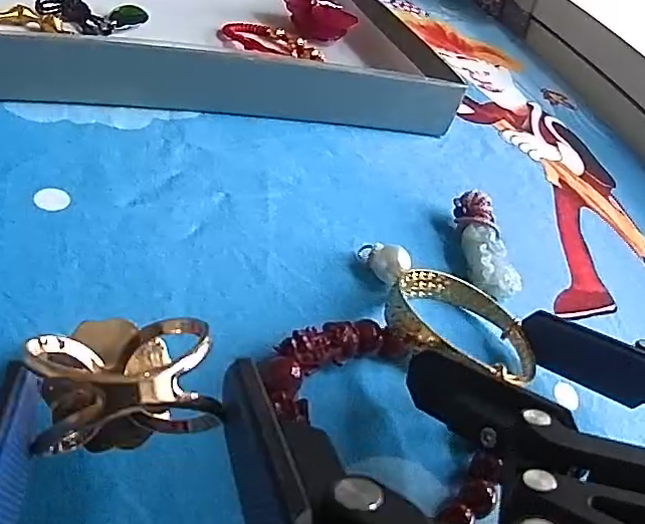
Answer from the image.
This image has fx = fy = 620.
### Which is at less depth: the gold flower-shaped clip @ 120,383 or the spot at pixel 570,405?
The gold flower-shaped clip @ 120,383 is closest.

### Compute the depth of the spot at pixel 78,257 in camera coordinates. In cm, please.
18.3 cm.

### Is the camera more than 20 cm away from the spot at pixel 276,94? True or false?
True.

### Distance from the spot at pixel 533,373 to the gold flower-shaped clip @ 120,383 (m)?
About 0.157 m apart.

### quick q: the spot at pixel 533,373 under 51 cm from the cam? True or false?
True.

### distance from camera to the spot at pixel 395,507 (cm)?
The camera is 7.9 cm from the spot at pixel 395,507.

